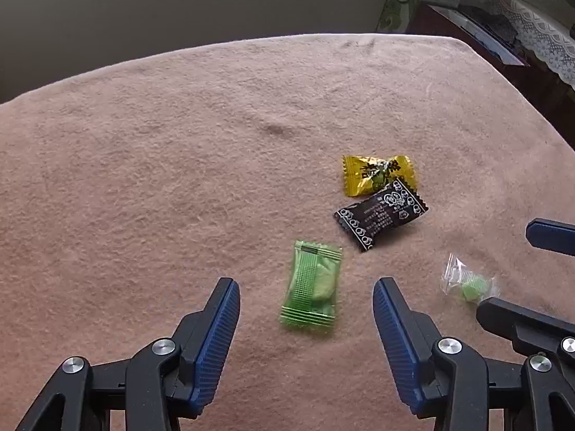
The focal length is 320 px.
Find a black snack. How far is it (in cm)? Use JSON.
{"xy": [392, 207], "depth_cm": 18.0}
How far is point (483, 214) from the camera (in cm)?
20.2
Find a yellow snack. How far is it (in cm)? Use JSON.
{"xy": [366, 174], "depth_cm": 19.8}
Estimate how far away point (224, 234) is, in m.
0.16
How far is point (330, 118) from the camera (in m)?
0.23
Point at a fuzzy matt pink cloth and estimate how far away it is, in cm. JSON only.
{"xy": [125, 186], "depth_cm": 16.4}
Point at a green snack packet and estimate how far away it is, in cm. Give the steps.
Pixel: (308, 306)
Opposite edges: (289, 282), (336, 290)
Size in pixels = √((336 - 289)² + (290 - 282)²) = 48 px
Real size ≈ 2.3 cm
Distance from the camera = focal length × real size / size in pixels = 320 × 2.3 / 48 = 15.3 cm
